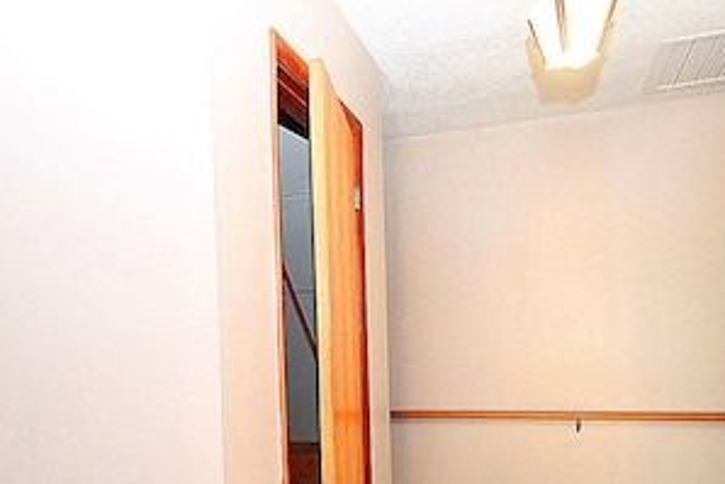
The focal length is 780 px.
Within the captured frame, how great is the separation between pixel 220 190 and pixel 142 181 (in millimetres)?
167

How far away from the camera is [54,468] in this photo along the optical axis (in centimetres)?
159

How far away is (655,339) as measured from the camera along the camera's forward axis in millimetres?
3933

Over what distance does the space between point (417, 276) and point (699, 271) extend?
4.16ft

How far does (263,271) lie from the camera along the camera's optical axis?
1857mm

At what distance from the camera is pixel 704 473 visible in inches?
150

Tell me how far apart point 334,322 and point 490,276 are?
2.22 metres

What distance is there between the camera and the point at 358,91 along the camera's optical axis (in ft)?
9.59

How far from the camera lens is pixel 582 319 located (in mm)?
4019

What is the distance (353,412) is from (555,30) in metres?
1.19

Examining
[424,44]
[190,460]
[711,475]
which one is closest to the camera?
[190,460]

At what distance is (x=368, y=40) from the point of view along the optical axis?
9.82 feet

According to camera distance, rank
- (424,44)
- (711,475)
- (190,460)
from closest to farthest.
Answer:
(190,460) < (424,44) < (711,475)

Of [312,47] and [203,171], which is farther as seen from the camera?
[312,47]

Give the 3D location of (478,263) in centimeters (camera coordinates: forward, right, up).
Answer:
(416, 56, -13)

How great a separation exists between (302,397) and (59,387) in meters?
2.05

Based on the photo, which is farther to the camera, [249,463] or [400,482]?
[400,482]

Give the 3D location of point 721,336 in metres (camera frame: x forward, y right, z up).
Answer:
(3.87, 1.59, -0.46)

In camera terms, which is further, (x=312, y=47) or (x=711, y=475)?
(x=711, y=475)

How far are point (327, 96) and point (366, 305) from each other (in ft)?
3.04

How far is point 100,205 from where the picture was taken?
1627mm

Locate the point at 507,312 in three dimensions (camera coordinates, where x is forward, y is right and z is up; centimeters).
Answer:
(411, 70, -37)

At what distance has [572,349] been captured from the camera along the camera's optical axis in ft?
13.2
